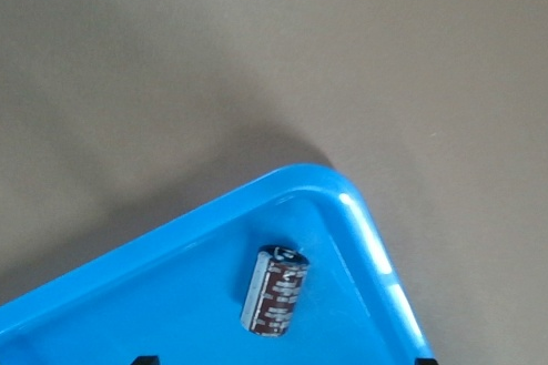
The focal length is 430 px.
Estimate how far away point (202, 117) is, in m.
0.234
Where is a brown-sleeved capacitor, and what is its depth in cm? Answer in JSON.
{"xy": [277, 291], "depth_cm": 23.4}
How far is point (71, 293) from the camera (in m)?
0.219
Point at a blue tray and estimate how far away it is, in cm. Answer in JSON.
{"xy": [122, 315], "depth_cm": 25.6}
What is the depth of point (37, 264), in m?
0.244
